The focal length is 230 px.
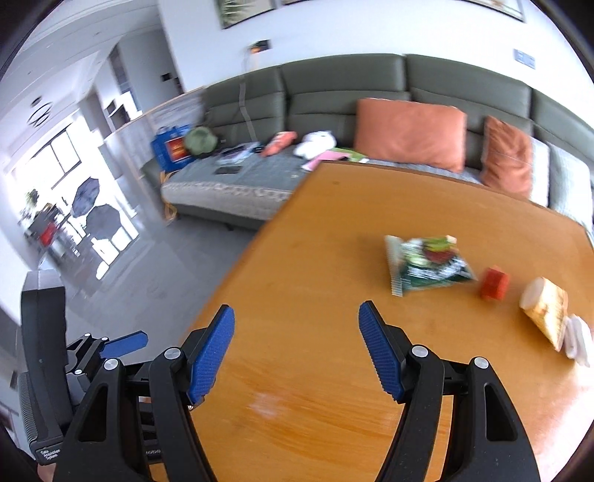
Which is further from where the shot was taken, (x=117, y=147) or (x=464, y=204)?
(x=117, y=147)

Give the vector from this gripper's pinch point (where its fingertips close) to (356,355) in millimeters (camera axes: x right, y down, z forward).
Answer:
(62, 73, 84)

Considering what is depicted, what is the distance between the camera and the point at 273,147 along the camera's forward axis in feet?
3.964

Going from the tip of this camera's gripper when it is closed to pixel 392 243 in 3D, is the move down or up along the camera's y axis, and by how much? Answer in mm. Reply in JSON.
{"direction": "up", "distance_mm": 46}

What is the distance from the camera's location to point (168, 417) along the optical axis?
0.043 m

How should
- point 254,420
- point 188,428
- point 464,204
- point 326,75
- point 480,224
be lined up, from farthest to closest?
point 326,75
point 464,204
point 480,224
point 254,420
point 188,428

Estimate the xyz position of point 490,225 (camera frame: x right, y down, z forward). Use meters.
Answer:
(0.331, -0.042, 0.281)

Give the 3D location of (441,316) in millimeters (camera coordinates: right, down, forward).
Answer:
(168, 76, 217)

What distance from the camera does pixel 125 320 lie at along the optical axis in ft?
3.766

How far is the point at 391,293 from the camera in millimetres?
254

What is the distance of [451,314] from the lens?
0.214 m

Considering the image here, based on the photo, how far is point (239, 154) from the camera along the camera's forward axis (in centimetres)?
125.6

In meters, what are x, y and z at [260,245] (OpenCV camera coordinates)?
(-0.055, -0.008, 0.354)

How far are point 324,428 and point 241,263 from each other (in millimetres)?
248

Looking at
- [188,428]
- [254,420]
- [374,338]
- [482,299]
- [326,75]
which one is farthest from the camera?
[326,75]

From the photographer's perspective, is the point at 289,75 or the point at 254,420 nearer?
the point at 254,420

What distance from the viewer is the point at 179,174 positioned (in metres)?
1.380

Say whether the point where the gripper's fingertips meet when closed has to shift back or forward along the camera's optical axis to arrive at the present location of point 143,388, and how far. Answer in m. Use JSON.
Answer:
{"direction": "back", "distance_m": 0.071}

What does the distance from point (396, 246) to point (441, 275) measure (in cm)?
7.0

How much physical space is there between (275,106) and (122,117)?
3663 mm

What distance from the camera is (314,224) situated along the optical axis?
14.26 inches

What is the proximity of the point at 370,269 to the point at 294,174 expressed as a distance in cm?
81.0

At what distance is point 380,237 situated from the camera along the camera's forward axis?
31.8 cm

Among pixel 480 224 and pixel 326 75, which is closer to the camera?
pixel 480 224

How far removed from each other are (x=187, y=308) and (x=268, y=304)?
106.1cm

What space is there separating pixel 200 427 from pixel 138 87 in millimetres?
3668

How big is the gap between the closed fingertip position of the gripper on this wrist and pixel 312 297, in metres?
0.147
